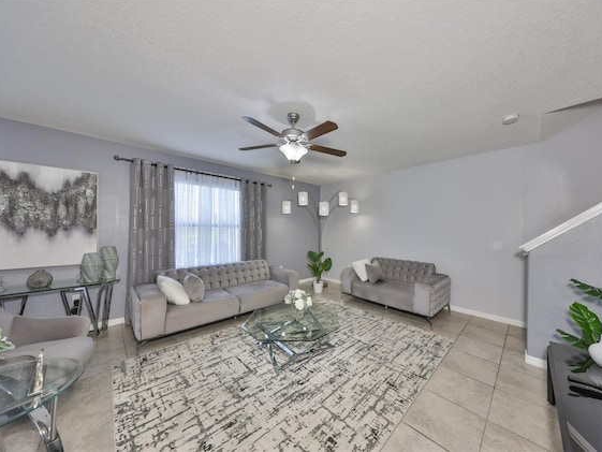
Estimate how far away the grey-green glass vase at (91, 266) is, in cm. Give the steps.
Opposite edges: (91, 252), (91, 283)
True span ≈ 39.5 cm
Span in the image = 283 - 252 = 31 px
Focal length ≈ 220 px
Depth = focal length * true span / span in the image = 220 * 39.5 / 31 = 280.3 cm
